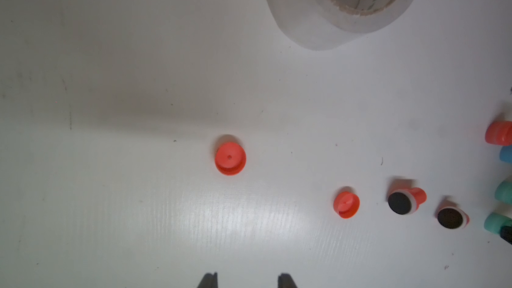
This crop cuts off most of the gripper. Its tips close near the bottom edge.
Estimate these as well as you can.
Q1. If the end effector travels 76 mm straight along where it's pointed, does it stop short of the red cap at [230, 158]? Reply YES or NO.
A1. YES

